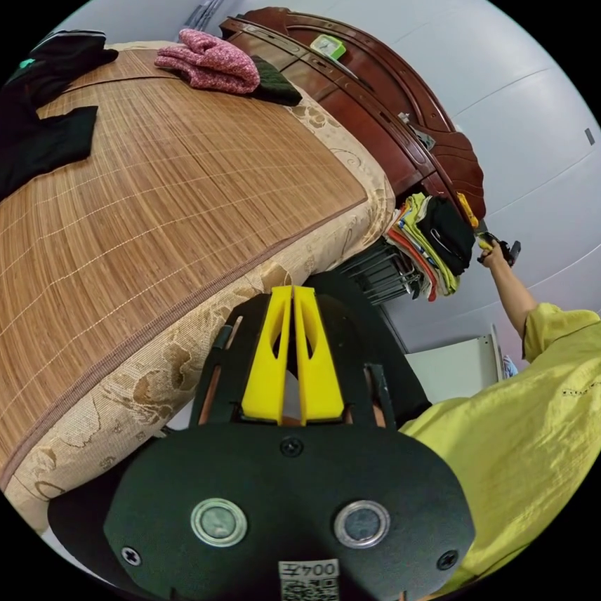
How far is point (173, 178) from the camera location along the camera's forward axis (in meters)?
0.274

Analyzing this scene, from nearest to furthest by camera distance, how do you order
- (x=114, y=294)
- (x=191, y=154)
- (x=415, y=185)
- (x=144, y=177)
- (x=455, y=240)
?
(x=114, y=294) < (x=144, y=177) < (x=191, y=154) < (x=455, y=240) < (x=415, y=185)

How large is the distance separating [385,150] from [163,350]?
1.255m

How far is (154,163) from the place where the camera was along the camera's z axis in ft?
0.834

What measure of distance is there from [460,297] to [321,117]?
168.4 centimetres

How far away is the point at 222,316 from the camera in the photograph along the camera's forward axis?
10.61 inches

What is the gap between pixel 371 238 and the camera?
85.4 centimetres

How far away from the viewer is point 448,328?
1.534 metres

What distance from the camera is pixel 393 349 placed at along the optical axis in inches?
14.90

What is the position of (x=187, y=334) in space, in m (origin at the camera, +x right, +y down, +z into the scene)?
(-0.146, 0.045, 0.229)

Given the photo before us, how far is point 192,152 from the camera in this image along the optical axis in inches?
12.41

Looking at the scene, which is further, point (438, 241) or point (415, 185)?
point (415, 185)

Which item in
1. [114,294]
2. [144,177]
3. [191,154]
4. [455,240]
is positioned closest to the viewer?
[114,294]

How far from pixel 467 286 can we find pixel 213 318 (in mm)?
1844

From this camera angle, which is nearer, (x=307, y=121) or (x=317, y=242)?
(x=317, y=242)

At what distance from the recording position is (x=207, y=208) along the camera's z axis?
0.302 meters

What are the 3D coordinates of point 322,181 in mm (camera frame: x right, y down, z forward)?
(80, -404, 602)

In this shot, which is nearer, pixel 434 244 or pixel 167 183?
pixel 167 183

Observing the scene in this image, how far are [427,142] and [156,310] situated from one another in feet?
4.762

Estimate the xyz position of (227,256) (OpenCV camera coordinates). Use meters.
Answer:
(-0.116, -0.070, 0.300)

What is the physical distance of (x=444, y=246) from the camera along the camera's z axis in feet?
2.472

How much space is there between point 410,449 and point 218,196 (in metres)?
0.417

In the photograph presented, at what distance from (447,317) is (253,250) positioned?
1847 mm
